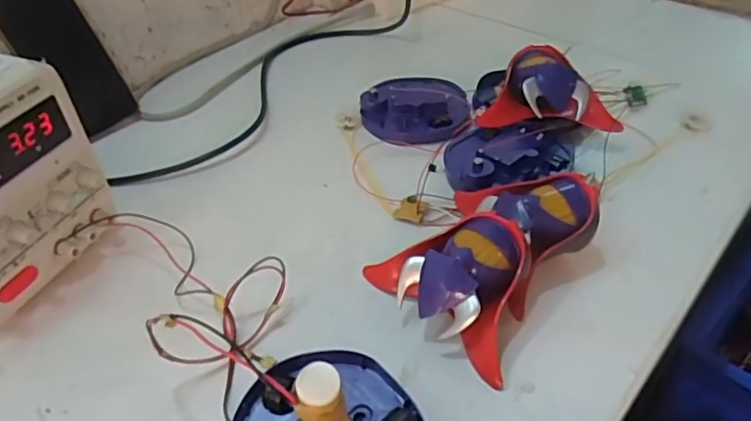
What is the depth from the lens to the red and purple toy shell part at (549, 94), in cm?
56.7
